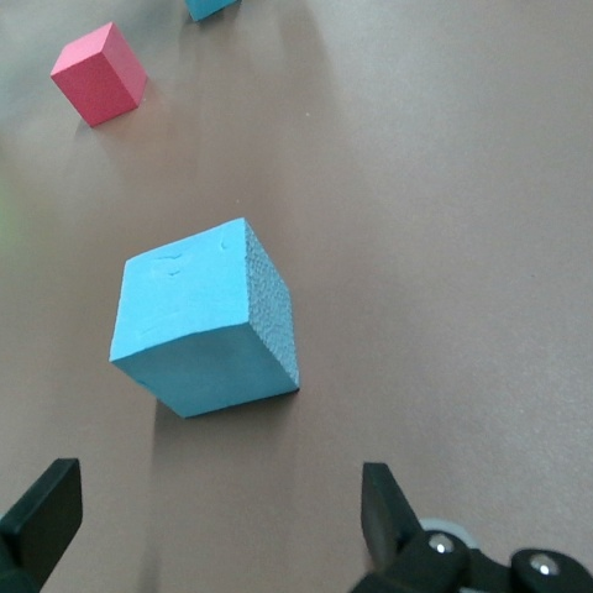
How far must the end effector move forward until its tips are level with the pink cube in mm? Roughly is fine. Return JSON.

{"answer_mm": 307}

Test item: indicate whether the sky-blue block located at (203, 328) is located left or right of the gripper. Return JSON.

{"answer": "left"}

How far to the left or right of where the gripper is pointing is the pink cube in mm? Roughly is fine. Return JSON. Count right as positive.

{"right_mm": -133}

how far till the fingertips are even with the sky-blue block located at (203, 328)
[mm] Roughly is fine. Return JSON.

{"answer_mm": 28}

